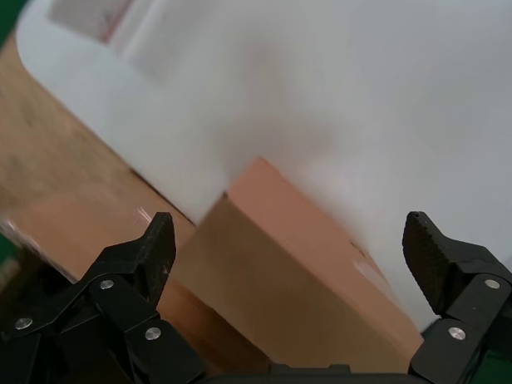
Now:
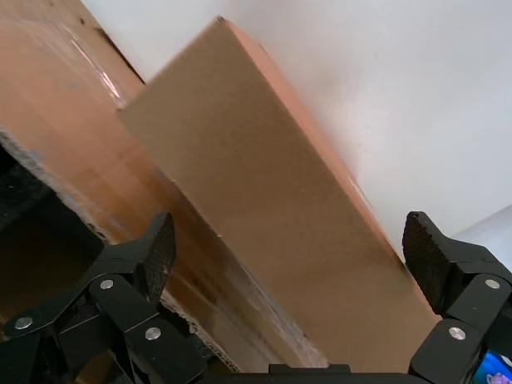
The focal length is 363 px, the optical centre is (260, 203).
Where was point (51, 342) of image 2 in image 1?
on the gripper
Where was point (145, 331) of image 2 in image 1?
on the gripper
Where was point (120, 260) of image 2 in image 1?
on the gripper
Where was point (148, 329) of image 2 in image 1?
on the gripper
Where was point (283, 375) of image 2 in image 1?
on the gripper
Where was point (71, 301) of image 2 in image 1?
on the gripper
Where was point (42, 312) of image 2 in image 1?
on the gripper
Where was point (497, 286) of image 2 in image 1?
on the gripper
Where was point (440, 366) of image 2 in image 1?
on the gripper
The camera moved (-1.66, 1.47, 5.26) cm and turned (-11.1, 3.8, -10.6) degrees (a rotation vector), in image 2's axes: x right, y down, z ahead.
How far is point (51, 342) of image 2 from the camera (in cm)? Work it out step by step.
In image 1: it moves with the camera, so can't triangulate
Estimated depth ≈ 9.2 cm
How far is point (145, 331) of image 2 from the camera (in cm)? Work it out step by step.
In image 1: it moves with the camera, so can't triangulate
Estimated depth ≈ 8.8 cm
